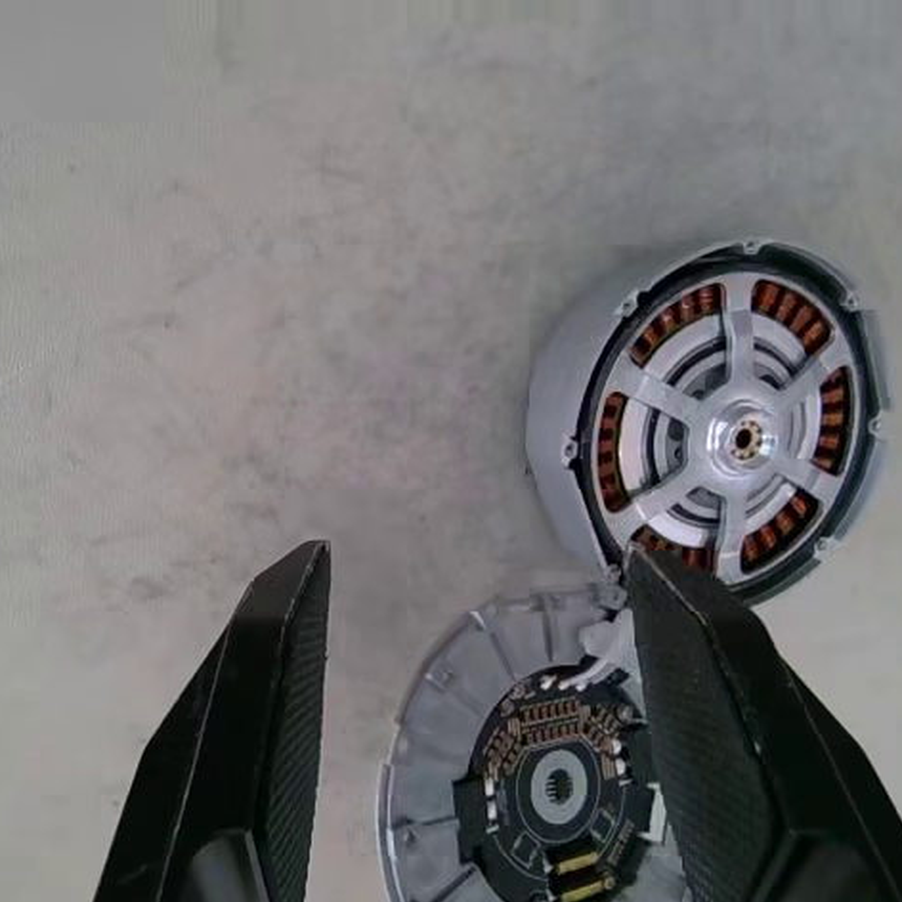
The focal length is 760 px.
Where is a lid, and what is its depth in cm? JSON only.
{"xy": [532, 763], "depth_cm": 14.3}
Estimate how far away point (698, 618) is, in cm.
8.2
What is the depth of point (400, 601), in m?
0.169
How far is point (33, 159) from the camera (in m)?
0.141
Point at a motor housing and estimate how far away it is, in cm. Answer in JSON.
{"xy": [723, 423], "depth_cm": 16.1}
